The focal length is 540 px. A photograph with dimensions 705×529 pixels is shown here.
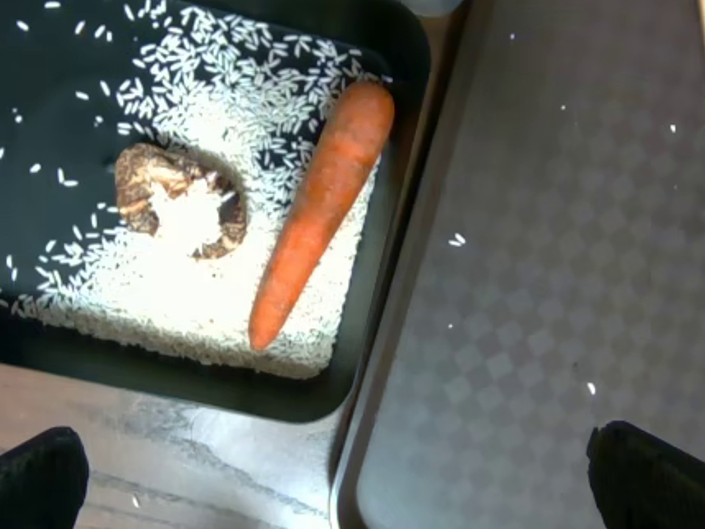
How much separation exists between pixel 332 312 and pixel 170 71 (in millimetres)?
140

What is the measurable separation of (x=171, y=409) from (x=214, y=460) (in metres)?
0.035

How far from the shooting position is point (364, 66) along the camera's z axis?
10.16 inches

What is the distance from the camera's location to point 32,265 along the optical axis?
9.95 inches

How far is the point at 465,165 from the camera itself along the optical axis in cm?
26.8

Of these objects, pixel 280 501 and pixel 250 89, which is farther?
pixel 280 501

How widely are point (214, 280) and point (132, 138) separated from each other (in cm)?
7.8

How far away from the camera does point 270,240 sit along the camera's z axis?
26.1 cm

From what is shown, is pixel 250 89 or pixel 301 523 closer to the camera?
pixel 250 89

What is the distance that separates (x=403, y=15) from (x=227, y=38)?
0.281ft

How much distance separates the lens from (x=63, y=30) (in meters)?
0.245

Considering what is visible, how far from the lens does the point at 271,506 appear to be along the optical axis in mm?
279

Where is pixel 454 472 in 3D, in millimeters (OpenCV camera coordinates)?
(54, 110, 283)

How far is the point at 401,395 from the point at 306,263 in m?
0.088

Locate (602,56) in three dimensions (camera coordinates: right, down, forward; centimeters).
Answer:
(12.5, -10.5, 27.0)

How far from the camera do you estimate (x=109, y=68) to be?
249 mm

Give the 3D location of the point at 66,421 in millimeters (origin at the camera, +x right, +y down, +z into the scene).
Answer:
(-145, 80, 266)

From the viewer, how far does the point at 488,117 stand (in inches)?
10.51

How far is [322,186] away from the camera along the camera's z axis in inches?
9.36
